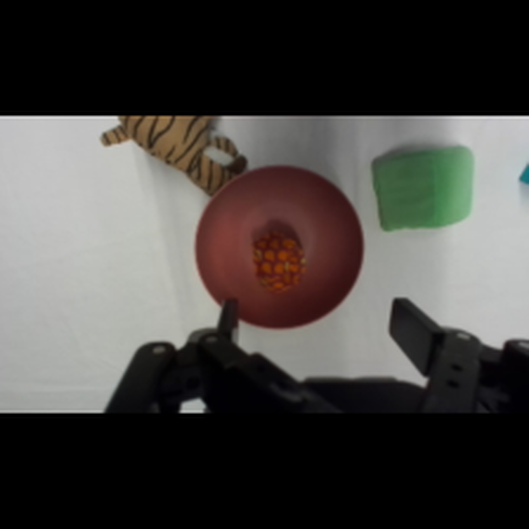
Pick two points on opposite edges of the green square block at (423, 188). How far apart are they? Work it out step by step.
Physical span ≈ 7.7 cm
Edges: (421, 150), (426, 228)
Span in the image = sqrt((426 - 421)^2 + (228 - 150)^2) = 78 px
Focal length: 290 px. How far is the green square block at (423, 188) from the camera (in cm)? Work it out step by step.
Distance = focal length * physical span / span in the image = 290 * 7.7 / 78 = 28.6 cm
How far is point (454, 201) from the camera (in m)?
0.285
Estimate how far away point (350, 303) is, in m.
0.363
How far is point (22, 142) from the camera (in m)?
0.329
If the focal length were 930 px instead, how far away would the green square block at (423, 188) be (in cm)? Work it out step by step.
Distance = focal length * physical span / span in the image = 930 * 7.7 / 78 = 91.8 cm
